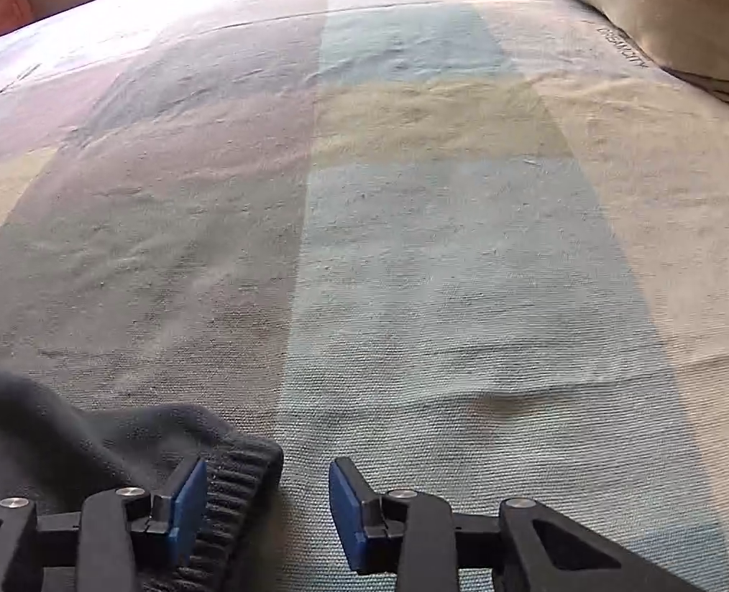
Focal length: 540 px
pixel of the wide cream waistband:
Wide cream waistband not visible.
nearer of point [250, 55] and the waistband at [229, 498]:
The waistband at [229, 498].
